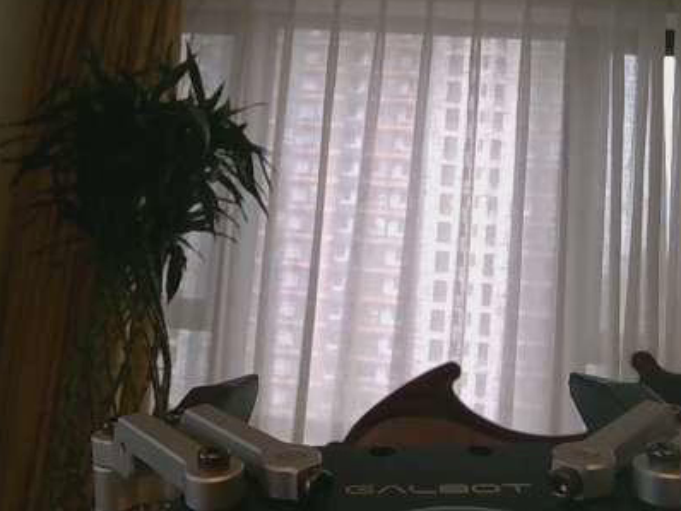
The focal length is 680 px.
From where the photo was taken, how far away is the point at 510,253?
8.413 ft

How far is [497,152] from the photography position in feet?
8.55

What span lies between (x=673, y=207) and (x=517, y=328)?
2.519ft

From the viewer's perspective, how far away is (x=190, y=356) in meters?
2.69

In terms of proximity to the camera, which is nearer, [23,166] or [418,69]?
[23,166]

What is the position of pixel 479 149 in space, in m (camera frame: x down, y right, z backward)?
(-0.419, 0.552, -2.614)

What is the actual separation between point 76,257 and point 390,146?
127.7cm

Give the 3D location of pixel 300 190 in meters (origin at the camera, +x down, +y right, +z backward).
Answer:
(-0.260, -0.154, -2.687)

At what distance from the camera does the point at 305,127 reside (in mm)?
2711

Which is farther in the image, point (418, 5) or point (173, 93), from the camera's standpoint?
point (418, 5)

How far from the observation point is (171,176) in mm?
1916

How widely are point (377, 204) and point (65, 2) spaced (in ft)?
4.88

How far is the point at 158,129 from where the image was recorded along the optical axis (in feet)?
6.00

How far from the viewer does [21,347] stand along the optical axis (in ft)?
8.53

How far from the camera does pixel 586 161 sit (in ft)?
8.42

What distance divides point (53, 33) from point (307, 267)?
1374 mm

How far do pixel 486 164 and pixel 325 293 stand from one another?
803 millimetres

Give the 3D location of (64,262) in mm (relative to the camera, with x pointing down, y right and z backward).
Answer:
(23, -1039, -2617)

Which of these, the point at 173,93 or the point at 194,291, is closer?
the point at 173,93

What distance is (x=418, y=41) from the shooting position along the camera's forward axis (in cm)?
268.5

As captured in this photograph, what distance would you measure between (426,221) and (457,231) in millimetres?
126
